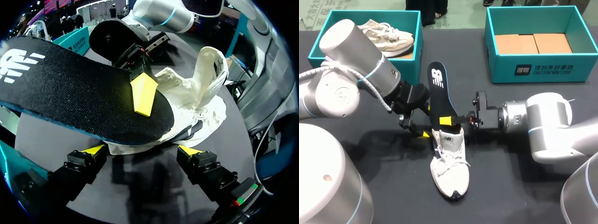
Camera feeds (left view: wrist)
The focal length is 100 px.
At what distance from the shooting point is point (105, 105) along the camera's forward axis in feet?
0.225

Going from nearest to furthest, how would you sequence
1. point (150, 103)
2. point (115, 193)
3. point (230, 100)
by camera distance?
point (150, 103) < point (115, 193) < point (230, 100)

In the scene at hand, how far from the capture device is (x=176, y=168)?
163mm

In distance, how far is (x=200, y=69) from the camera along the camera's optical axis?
0.404ft

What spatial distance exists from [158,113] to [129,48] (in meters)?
0.110

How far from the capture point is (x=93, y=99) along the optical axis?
0.203ft

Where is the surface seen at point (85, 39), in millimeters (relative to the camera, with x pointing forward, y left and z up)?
(339, 318, 384)

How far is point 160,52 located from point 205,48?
0.071m

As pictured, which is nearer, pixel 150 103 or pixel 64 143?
pixel 150 103

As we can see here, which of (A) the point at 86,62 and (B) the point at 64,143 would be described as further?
(B) the point at 64,143

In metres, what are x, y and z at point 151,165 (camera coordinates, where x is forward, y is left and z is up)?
(0.165, -0.010, -0.101)

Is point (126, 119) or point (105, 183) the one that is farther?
point (105, 183)

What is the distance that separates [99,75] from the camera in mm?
71

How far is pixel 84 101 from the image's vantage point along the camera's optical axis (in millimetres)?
56

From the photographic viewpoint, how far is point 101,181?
0.140 metres

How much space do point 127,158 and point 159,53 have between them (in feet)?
0.635

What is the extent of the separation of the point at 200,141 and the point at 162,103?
12.9 centimetres

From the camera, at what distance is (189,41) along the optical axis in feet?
8.116

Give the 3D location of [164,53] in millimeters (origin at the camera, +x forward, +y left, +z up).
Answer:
(383, -85, 261)

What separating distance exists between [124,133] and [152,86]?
5.8 cm

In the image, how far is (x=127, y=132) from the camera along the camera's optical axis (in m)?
0.077

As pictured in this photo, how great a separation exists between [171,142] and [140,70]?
153mm

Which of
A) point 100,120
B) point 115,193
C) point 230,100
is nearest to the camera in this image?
point 100,120
